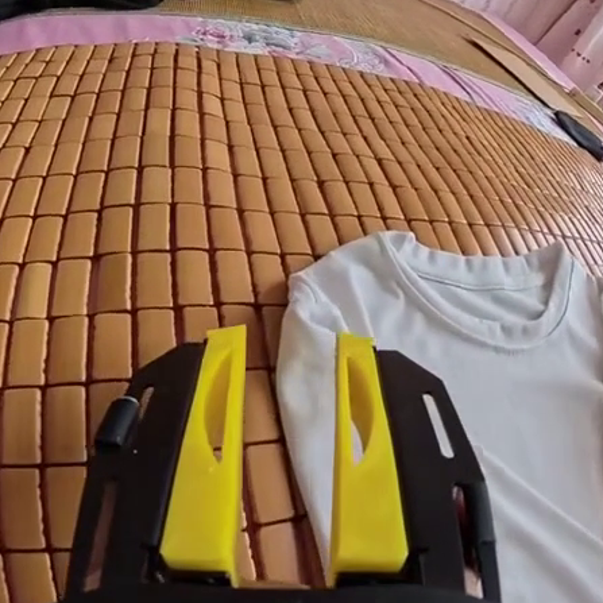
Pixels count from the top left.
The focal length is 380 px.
Query: So how far away from us is the spot at pixel (431, 480) in this picture (mm)? Leave out the unit.
Result: 72
Query: Which is nearer to the camera, would you say: the spot at pixel (312, 157) or the spot at pixel (211, 490)?
Result: spot at pixel (211, 490)
Query: which one is more distant the spot at pixel (308, 506) or the spot at pixel (157, 452)
Result: spot at pixel (308, 506)
Query: What distance separates the spot at pixel (132, 89) from the camera (mm)? Leave out the unit.
Result: 284
Query: What depth does the camera see the spot at pixel (464, 6) at (mm)? Leave out the unit.
Result: 1129
Query: How distant is the spot at pixel (157, 452) from the spot at pixel (211, 490) (mm)? Leave out the unit.
Result: 15
